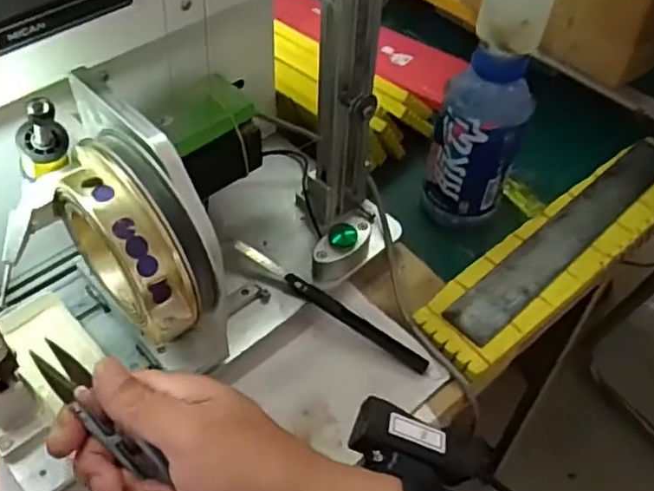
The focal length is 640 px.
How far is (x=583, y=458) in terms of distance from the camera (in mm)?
1196

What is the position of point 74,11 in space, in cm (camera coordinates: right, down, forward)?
(-14.6, -13.5, 36.8)

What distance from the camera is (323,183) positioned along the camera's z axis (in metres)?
0.525

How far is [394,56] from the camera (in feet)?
2.391

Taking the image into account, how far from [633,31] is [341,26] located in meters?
0.267

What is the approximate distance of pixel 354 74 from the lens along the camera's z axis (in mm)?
462

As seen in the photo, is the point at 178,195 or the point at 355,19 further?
the point at 355,19

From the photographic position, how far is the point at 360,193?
56.3 centimetres

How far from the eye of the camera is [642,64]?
56.8cm

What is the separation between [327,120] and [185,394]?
0.788 ft

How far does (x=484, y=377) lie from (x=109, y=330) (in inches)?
11.13

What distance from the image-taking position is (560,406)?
3.985 feet

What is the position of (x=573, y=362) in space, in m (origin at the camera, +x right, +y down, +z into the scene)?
(0.447, 0.213, 1.190)

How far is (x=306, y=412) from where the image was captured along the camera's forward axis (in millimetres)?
457

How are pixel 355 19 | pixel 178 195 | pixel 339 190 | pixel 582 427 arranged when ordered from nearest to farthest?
1. pixel 178 195
2. pixel 355 19
3. pixel 339 190
4. pixel 582 427

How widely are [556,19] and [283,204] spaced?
0.300 meters

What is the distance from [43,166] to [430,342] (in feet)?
0.979

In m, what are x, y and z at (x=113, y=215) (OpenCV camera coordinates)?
(-0.110, -0.015, 0.327)

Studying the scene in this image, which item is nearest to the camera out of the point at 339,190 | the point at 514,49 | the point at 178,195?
the point at 178,195

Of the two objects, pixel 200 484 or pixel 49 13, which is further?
pixel 49 13

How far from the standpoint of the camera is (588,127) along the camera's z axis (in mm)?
655

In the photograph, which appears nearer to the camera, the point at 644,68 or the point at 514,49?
the point at 514,49

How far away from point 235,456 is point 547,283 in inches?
12.90
